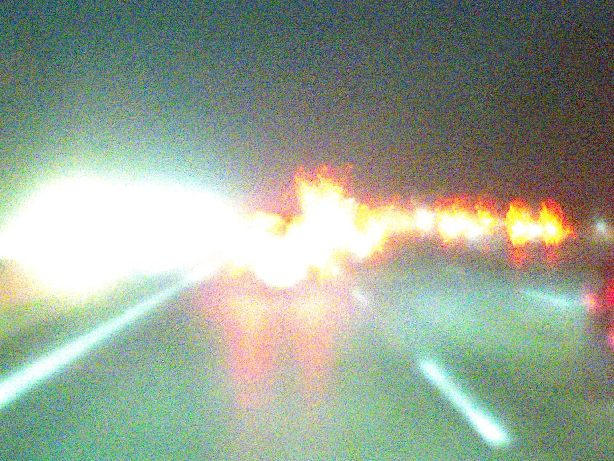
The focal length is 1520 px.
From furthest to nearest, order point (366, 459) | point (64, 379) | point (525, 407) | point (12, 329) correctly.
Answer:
point (12, 329)
point (64, 379)
point (525, 407)
point (366, 459)

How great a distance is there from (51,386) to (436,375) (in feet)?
13.3

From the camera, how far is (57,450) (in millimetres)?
10128

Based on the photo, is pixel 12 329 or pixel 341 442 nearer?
pixel 341 442

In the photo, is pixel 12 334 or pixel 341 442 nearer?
pixel 341 442

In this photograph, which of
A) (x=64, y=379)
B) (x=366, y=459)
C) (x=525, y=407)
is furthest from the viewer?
(x=64, y=379)

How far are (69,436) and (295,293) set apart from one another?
58.8 feet

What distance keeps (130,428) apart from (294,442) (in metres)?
1.37

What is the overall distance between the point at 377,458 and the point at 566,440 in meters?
1.81

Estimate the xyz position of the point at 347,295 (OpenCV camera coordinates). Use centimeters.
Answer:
(76, 122, 2878)

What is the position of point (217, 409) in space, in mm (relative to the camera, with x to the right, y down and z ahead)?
(-754, 1492, 12778)

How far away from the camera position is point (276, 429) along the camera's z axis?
11.3 meters

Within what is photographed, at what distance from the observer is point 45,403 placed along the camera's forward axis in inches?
500

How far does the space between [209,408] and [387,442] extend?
2060 millimetres

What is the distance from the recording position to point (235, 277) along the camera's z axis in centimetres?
2877

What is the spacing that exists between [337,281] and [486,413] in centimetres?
1662

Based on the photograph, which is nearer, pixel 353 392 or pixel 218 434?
pixel 218 434

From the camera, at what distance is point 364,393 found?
13.8m

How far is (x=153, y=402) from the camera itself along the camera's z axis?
12970 millimetres

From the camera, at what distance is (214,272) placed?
28.7 m

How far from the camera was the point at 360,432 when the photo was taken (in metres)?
11.2

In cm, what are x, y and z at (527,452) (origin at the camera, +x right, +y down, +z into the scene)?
(152, 152, 1048)

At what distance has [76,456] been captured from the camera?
386 inches
